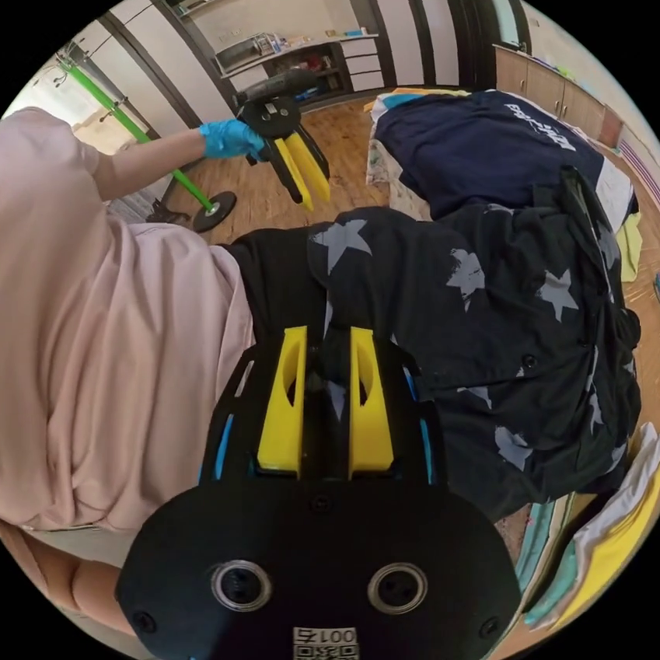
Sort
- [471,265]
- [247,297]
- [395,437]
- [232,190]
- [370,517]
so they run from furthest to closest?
[232,190]
[471,265]
[247,297]
[395,437]
[370,517]

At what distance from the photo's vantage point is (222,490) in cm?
4.3

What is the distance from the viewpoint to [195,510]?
3.7 cm

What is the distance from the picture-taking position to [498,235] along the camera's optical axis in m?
0.22

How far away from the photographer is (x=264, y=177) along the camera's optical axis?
1.32m

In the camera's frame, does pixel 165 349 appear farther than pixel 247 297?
No

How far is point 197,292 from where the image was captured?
155mm

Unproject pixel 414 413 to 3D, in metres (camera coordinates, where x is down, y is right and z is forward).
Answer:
(0.030, 0.031, 0.072)

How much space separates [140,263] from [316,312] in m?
0.16

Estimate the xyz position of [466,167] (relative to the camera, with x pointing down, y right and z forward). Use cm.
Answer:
(-28.8, 24.7, 28.2)

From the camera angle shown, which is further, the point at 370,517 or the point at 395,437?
the point at 395,437

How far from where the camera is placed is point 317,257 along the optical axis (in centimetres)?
21.7

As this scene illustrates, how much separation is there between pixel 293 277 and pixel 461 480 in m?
0.26

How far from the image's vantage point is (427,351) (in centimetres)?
21.4

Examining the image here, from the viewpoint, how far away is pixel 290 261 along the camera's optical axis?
215mm

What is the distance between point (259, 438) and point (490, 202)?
412mm

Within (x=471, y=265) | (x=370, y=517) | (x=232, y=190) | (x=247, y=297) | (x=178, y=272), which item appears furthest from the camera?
(x=232, y=190)

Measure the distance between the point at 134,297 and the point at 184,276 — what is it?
4.9cm

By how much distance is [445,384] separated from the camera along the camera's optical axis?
199mm

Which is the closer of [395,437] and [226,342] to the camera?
[395,437]

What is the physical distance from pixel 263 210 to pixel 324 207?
40.7 cm

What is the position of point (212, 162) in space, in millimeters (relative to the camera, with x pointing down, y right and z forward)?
(-1848, -1256, 1754)

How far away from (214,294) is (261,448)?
5.70 inches
